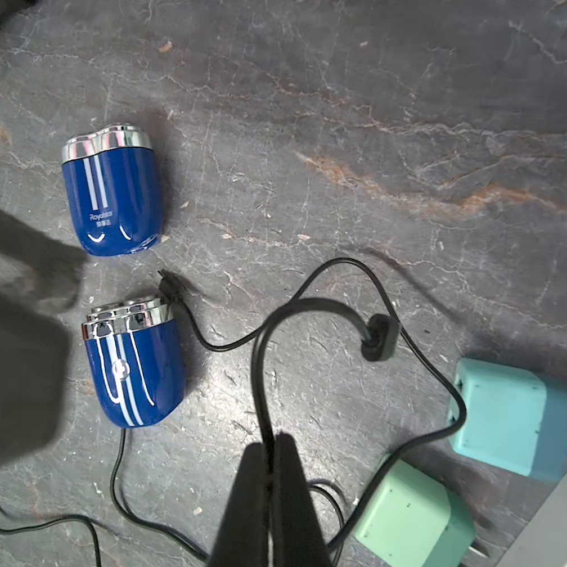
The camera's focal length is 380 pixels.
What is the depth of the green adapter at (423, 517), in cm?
18.0
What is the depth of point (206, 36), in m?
0.234
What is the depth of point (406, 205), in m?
0.208
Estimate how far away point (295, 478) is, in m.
0.079
